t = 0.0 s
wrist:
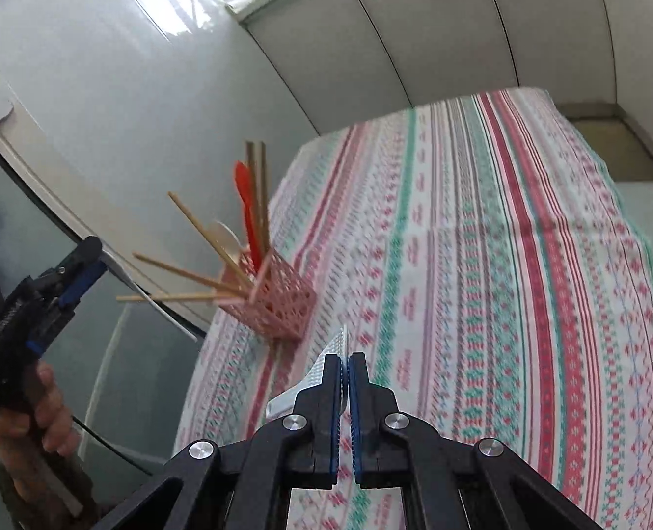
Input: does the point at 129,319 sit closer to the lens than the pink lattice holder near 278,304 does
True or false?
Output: false
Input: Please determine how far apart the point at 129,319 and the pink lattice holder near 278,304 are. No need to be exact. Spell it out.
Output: twenty-nine centimetres
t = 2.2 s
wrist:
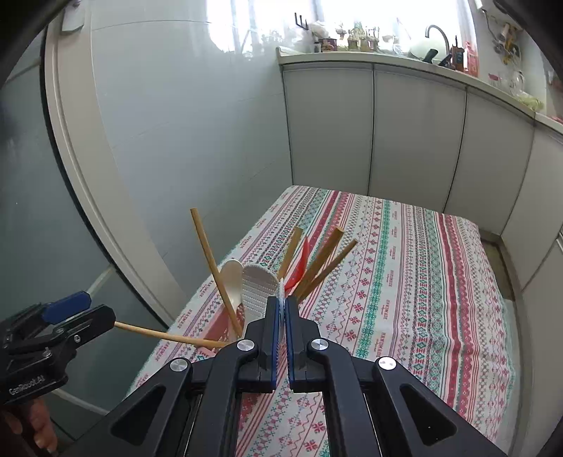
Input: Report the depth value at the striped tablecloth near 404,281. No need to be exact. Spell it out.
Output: thirty-six centimetres
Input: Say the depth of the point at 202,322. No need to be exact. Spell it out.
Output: thirty-three centimetres
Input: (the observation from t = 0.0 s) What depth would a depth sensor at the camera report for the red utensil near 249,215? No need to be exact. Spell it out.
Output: thirty centimetres
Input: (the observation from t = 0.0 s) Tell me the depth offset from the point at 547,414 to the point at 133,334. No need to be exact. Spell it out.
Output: twenty-four centimetres
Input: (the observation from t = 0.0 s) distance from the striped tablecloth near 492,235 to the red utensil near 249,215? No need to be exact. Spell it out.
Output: twenty-seven centimetres
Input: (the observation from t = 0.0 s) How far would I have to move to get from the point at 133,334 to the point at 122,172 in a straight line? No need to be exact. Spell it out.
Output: thirty-five centimetres
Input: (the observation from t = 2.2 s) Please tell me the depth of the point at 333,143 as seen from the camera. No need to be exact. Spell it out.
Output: ninety centimetres
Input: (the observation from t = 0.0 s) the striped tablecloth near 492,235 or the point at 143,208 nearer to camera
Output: the striped tablecloth near 492,235
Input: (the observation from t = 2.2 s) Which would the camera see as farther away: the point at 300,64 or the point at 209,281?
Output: the point at 300,64
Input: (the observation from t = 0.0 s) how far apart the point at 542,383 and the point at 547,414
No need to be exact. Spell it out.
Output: three centimetres
